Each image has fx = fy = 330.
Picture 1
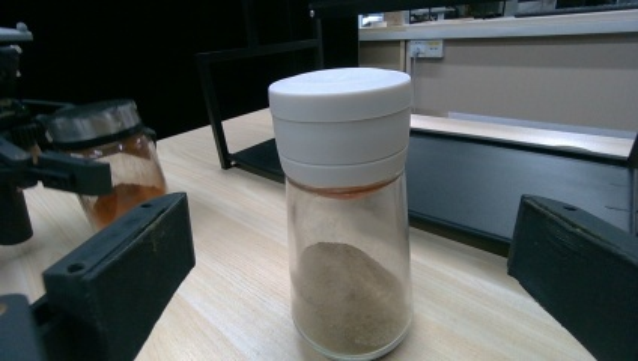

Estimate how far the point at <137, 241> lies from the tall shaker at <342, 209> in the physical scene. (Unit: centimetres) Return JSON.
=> {"answer_cm": 8.1}
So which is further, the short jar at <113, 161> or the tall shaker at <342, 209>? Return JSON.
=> {"answer": "short jar"}
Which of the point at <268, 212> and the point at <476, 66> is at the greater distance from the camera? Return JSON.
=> {"answer": "point at <476, 66>"}
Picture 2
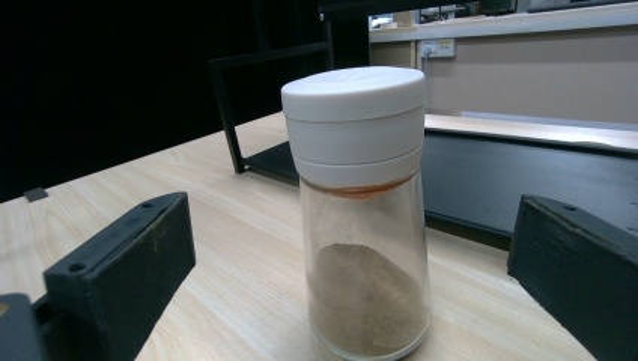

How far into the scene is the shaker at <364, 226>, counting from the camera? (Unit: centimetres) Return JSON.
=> {"answer_cm": 13.8}
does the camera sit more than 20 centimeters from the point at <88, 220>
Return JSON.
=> {"answer": true}
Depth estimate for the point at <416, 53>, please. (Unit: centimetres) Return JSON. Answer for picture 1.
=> {"answer_cm": 163.1}
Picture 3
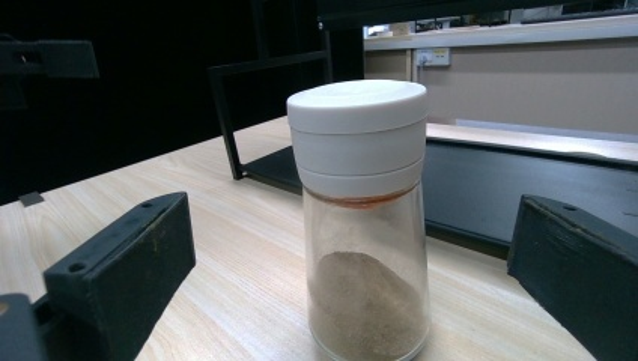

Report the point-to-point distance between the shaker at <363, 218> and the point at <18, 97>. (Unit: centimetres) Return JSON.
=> {"answer_cm": 28.5}
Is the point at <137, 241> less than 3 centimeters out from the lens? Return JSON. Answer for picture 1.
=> {"answer": false}
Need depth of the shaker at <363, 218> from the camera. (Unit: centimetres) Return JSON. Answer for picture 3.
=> {"answer_cm": 13.7}
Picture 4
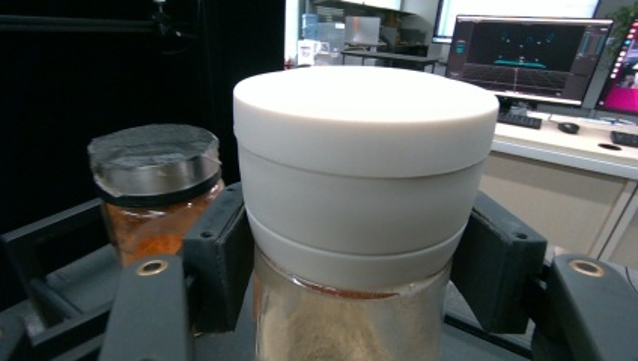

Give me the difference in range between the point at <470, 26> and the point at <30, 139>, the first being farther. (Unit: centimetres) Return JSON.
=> {"answer_cm": 67.7}
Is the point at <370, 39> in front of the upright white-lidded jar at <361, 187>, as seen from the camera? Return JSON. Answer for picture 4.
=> {"answer": false}
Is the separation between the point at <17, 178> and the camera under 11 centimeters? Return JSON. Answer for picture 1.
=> {"answer": false}
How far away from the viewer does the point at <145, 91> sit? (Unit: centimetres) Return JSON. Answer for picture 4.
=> {"answer_cm": 125.8}
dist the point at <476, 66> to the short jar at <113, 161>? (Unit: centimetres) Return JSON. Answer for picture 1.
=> {"answer_cm": 160.2}
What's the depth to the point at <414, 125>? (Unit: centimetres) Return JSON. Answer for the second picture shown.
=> {"answer_cm": 12.5}
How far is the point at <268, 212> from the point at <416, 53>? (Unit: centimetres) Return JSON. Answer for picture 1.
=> {"answer_cm": 155.8}
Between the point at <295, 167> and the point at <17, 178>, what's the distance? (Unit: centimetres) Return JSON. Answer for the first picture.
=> {"answer_cm": 22.4}
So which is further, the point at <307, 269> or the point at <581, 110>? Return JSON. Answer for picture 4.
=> {"answer": "point at <581, 110>"}
